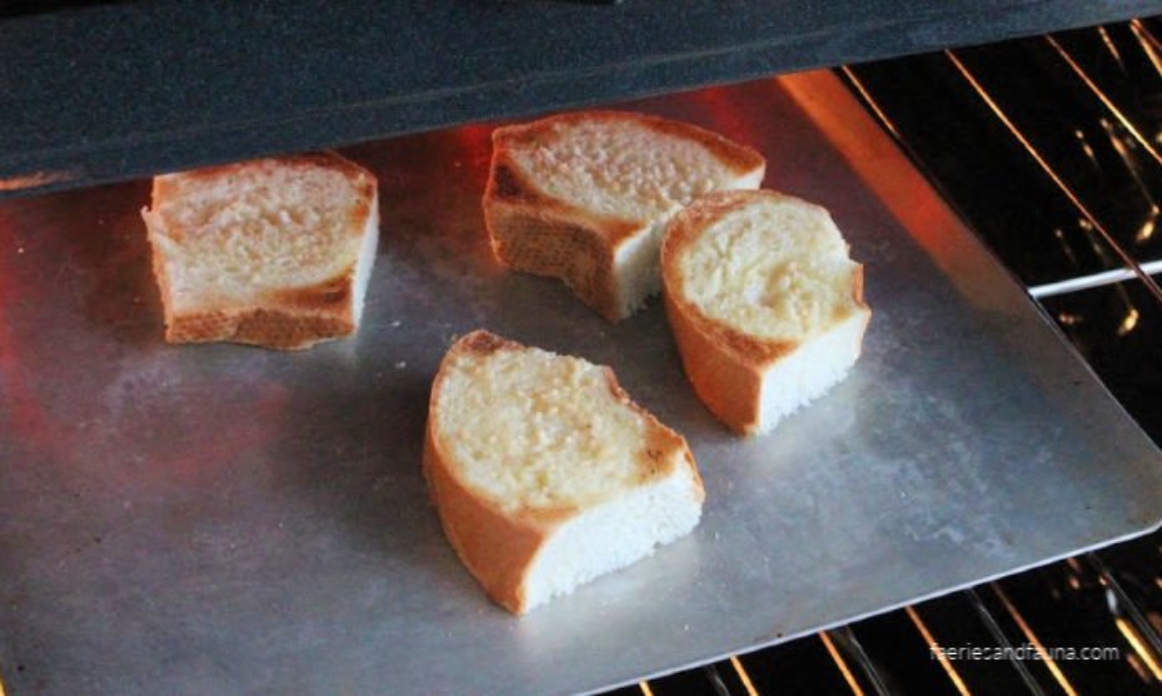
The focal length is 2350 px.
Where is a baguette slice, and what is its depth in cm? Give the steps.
Position in the image: (550, 470)
Endpoints: (434, 387), (659, 544)
Span in the image = sqrt((659 - 434)^2 + (544 - 387)^2) = 274 px
True span ≈ 6.8 cm
Distance = focal length * true span / span in the image = 2350 * 6.8 / 274 = 58.3 cm
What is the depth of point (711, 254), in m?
0.635
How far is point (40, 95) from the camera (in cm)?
47.3
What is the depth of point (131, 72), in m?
0.477
